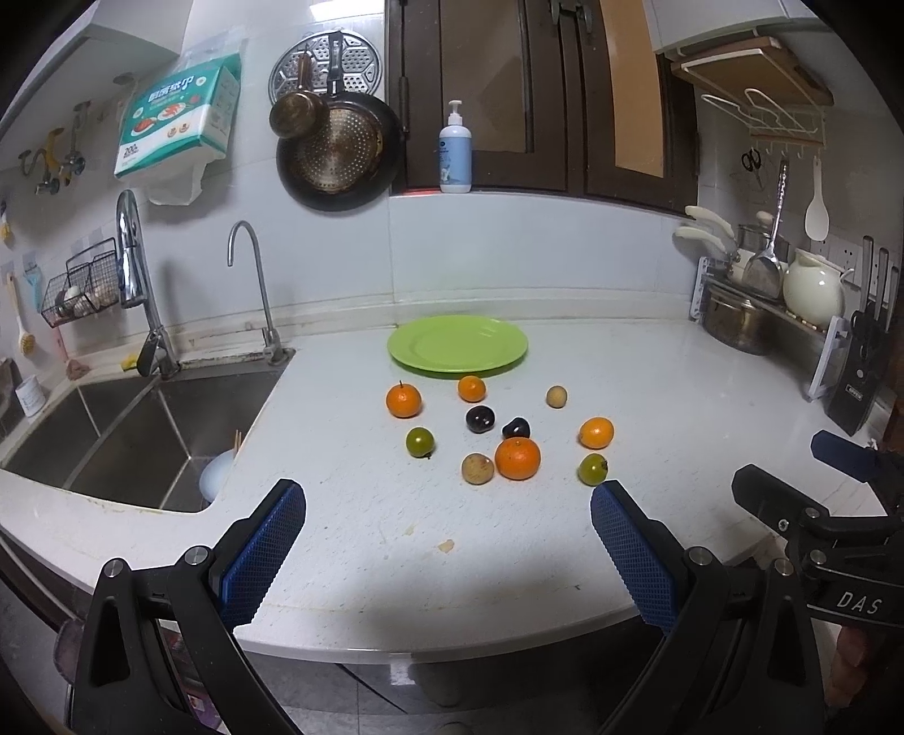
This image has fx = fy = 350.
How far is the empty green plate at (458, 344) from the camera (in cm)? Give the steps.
True size ≈ 21.6 cm
Edges: (386, 346), (528, 346)
Size in pixels = 528 - 386 = 142 px
Depth = focal length · true size / size in pixels = 350 · 21.6 / 142 = 53.2 cm
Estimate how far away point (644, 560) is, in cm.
7.0
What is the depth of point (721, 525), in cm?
22.6
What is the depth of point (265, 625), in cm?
17.4
